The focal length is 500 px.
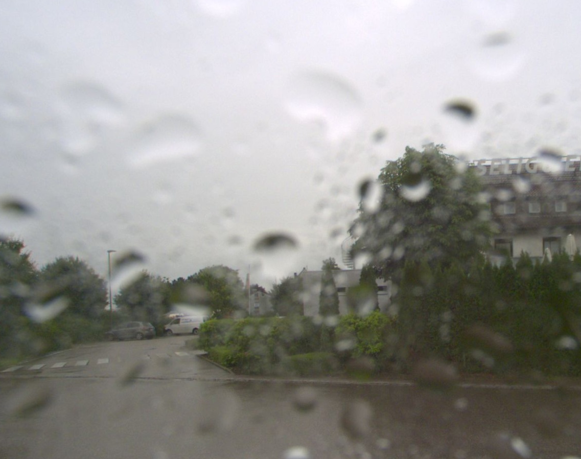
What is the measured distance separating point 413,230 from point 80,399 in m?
10.7

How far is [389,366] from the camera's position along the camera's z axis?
13220 mm

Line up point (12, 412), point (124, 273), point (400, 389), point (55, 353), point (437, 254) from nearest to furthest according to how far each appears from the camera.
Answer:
point (12, 412)
point (400, 389)
point (437, 254)
point (55, 353)
point (124, 273)

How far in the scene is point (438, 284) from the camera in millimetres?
12301

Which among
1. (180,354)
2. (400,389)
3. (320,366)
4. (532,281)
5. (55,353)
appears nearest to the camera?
(532,281)

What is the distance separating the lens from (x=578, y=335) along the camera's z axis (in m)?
10.1

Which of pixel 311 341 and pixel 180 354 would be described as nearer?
pixel 311 341

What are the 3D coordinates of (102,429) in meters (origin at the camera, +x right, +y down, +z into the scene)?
(-2.79, 3.01, 7.74)

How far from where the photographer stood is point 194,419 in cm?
803

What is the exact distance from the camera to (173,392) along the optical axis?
1155 cm

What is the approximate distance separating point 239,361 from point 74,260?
37.4 m

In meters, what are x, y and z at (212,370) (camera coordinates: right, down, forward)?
(-2.44, 4.52, 16.29)

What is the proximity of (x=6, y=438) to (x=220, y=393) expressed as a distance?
167 inches

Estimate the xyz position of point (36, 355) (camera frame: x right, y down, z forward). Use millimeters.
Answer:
(-13380, 6861, 28815)

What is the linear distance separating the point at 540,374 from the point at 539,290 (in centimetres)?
198

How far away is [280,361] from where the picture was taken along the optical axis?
1574cm

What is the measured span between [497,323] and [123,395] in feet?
29.1

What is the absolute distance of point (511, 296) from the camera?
36.7 ft

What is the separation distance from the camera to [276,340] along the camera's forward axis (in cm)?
1478

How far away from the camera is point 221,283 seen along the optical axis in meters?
27.2

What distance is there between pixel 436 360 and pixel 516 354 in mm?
2046

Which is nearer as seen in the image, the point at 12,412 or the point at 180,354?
the point at 12,412

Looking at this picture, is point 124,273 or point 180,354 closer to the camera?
point 180,354
